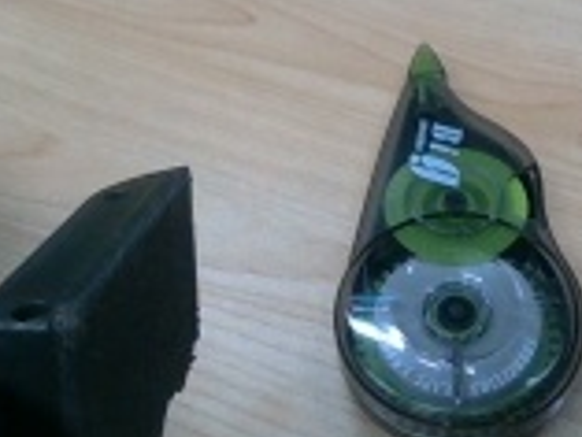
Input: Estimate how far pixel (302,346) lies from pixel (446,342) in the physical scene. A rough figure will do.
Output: Approx. 3 centimetres.
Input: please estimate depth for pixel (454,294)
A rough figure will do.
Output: Approx. 16 centimetres.
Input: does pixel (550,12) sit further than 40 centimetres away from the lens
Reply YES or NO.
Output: NO.
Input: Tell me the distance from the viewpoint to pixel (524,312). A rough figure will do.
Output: Approx. 15 centimetres.
